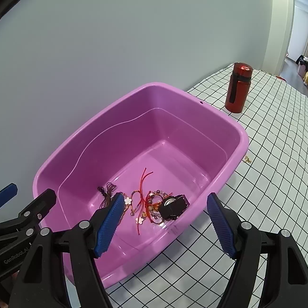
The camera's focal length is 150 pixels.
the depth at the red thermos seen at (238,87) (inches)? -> 14.3
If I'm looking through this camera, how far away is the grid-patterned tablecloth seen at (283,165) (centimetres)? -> 31.1
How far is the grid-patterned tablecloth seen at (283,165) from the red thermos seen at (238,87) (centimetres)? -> 28.1
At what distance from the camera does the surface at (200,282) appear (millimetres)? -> 215
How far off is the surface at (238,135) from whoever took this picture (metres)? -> 0.185
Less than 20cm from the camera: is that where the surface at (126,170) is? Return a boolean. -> False
